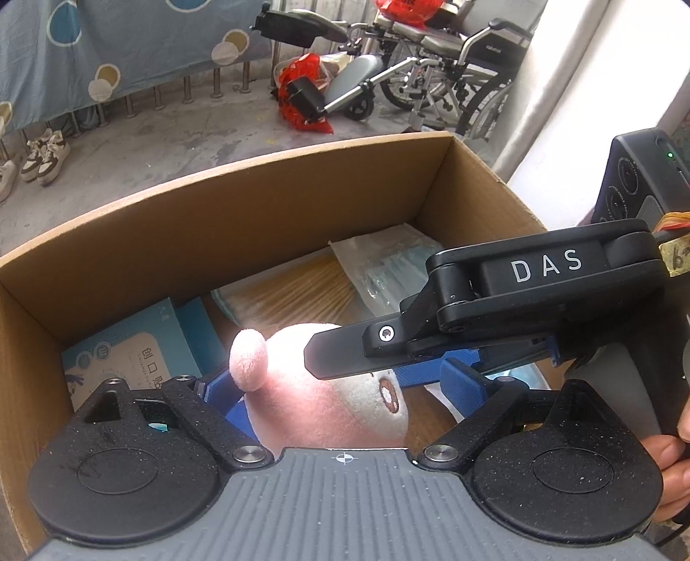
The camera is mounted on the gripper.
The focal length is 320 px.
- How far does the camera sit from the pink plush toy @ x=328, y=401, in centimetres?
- I'd say 12.9 centimetres.
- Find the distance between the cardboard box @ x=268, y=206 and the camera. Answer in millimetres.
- Looks like 208 millimetres.
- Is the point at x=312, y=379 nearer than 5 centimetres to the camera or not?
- Nope
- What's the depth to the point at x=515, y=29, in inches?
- Around 27.3 inches.
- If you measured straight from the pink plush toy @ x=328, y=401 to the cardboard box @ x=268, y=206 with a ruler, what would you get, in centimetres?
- Just about 13.5 centimetres.
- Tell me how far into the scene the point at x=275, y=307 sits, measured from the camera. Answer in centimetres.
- Around 22.9 centimetres.
